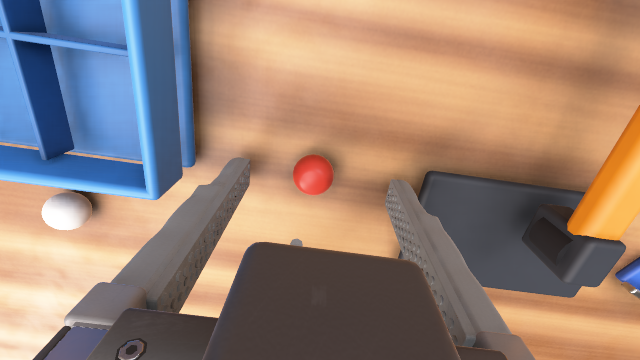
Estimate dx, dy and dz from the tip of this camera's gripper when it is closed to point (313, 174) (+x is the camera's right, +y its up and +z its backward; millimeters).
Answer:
(-3, 4, 13)

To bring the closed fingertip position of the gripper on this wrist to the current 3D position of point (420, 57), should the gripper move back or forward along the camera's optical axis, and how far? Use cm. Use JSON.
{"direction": "back", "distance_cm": 2.0}

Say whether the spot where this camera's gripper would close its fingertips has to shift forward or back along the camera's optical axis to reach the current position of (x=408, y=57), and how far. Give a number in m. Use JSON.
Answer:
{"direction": "back", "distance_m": 0.020}

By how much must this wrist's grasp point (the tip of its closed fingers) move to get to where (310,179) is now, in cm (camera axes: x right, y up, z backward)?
(-0.5, 0.1, 1.2)

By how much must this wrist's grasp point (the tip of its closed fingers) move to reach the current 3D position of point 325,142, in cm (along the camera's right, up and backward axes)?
(0.4, 2.3, 0.0)

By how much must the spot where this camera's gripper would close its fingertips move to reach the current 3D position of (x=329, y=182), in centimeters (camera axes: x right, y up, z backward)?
(0.6, 0.0, 0.8)

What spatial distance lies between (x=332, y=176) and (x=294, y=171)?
22 millimetres

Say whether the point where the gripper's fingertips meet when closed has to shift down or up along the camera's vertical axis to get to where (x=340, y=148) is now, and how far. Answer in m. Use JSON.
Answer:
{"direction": "up", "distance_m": 0.020}

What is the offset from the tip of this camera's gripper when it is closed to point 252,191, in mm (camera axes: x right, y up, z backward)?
(-43, -6, -15)

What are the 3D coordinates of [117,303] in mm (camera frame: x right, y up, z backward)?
(-47, -29, -67)

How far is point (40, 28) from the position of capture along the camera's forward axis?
13.0 centimetres

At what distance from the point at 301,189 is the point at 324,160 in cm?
2.1

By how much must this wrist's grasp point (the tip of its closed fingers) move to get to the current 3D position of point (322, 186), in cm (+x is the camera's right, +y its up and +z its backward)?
(0.2, -0.2, 1.0)

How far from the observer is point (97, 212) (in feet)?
0.635

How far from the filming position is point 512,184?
0.167 meters

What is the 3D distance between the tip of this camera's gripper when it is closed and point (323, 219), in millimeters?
35

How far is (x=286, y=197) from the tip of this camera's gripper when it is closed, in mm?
29

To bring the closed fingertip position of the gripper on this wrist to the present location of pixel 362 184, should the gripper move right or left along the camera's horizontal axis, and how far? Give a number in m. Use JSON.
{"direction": "right", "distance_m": 0.027}

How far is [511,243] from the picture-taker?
182mm

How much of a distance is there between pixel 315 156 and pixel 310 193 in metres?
0.021
